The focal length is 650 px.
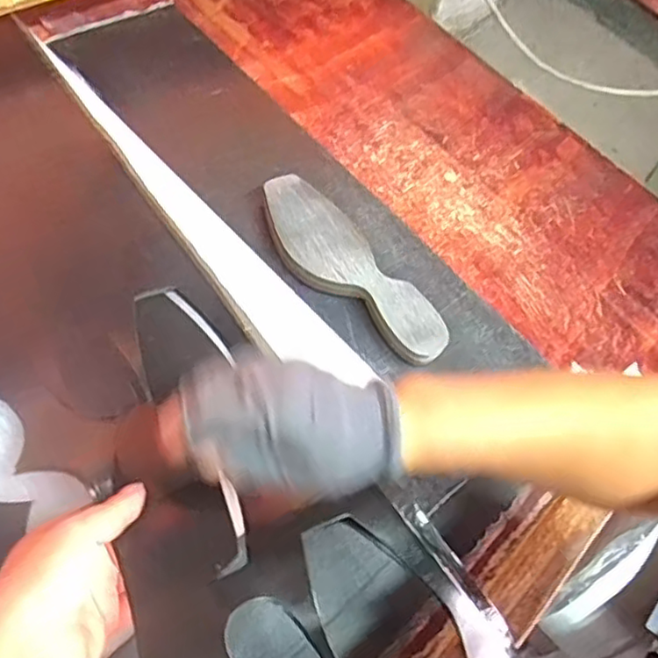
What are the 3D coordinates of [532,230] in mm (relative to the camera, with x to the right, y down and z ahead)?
(208, -101, 660)

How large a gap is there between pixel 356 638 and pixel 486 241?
15.10 inches

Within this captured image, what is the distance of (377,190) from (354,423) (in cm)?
36.4

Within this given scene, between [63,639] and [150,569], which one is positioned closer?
[63,639]

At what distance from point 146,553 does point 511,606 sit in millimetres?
252

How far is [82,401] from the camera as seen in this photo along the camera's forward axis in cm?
40.9

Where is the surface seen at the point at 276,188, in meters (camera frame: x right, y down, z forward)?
(-0.047, -0.126, 0.577)

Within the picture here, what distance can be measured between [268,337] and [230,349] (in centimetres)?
2.9

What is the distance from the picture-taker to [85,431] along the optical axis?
39.5cm

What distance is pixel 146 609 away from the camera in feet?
1.09

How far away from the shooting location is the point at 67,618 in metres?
0.31

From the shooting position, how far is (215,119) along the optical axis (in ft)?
2.07

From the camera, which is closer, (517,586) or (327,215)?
(517,586)

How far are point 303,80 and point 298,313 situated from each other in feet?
1.07

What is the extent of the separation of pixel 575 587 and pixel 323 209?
49.5cm

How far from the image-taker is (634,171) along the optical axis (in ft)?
7.34

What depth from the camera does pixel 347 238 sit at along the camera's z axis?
56.6cm

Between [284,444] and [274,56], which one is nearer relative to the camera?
[284,444]

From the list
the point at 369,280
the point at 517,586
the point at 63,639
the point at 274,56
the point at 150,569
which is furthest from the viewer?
the point at 274,56

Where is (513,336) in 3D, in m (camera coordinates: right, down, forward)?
(0.165, 0.007, 0.579)

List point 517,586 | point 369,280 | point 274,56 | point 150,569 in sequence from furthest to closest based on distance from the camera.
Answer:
1. point 274,56
2. point 369,280
3. point 517,586
4. point 150,569

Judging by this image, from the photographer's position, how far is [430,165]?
0.68m

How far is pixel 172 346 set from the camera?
46.0 centimetres
